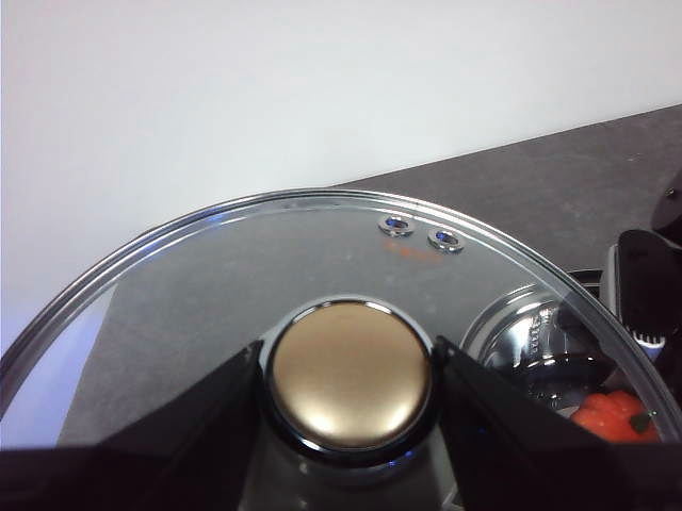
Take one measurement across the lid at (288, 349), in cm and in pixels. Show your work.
Real size ≈ 21.8 cm
Opposite edges: (9, 349), (638, 349)
Size in the image = 638 − 9 = 629 px
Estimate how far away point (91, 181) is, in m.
0.79
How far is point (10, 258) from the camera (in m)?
0.85
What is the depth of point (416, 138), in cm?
85.1
